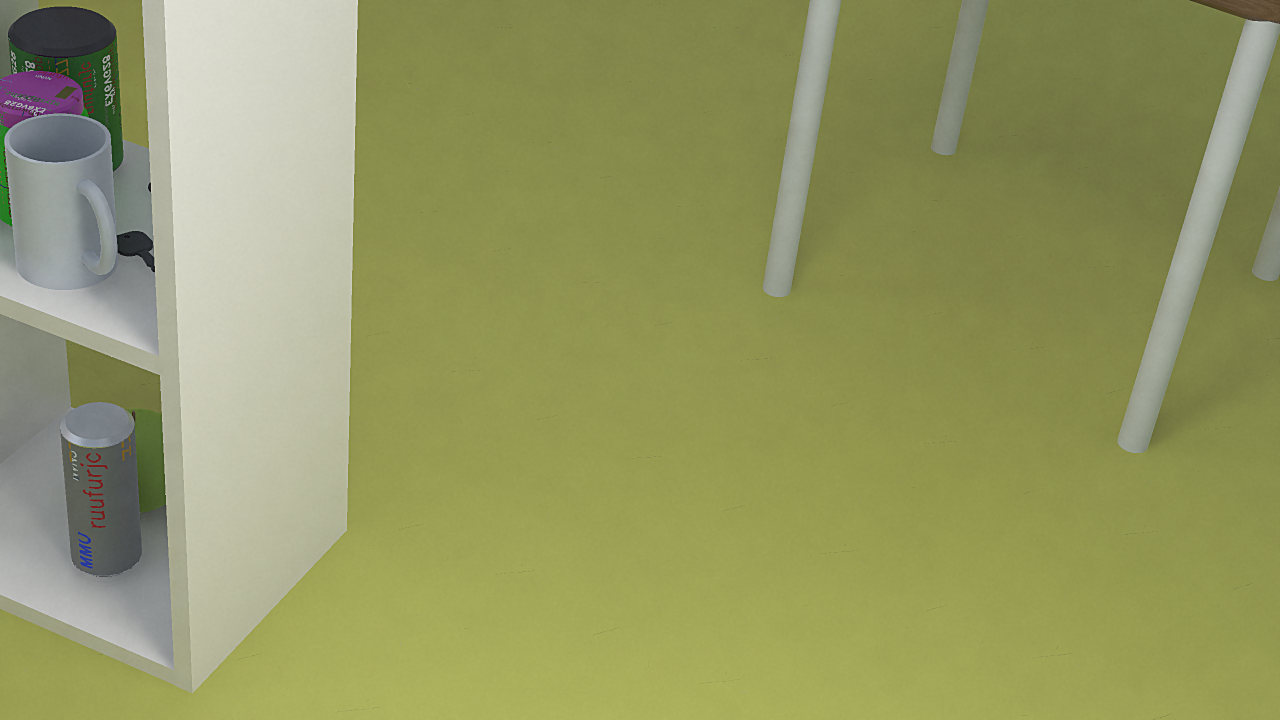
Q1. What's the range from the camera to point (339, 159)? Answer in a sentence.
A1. The camera is separated from point (339, 159) by 1.40 meters.

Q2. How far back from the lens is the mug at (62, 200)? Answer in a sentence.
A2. The camera is separated from the mug at (62, 200) by 1.30 meters.

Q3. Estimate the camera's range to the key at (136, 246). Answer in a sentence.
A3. The range from the camera to the key at (136, 246) is 1.38 meters.

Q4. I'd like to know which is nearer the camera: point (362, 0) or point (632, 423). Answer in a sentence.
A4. Depth-wise, of point (362, 0) and point (632, 423), the nearer is point (632, 423).

